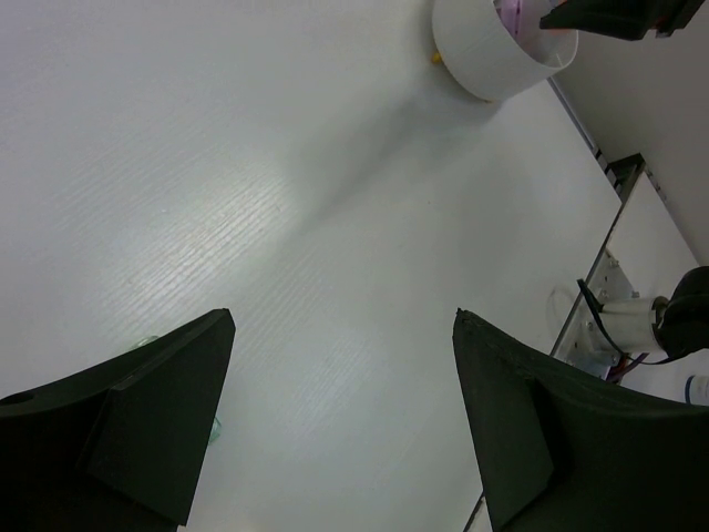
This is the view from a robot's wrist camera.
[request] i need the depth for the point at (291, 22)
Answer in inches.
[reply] approx. 15.5 in
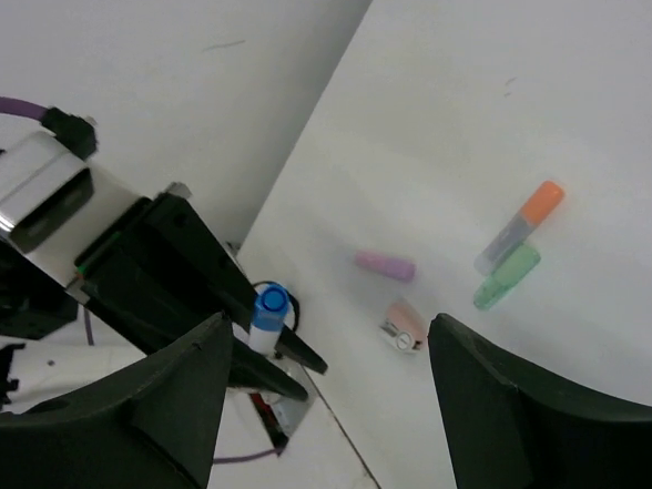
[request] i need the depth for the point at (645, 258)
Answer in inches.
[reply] approx. 14.5 in
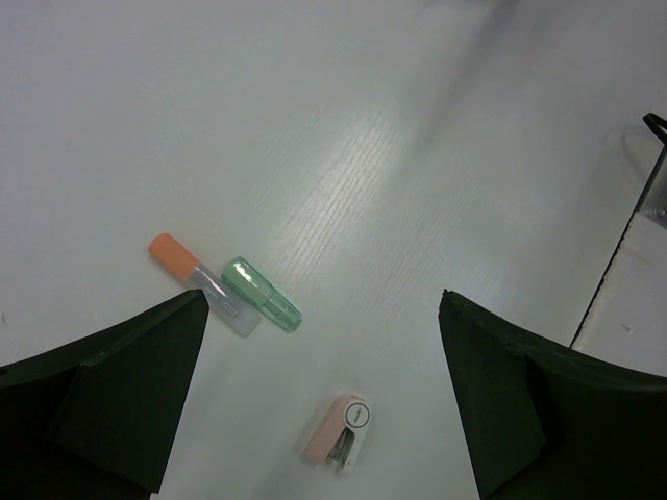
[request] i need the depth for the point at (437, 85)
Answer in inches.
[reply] approx. 17.2 in
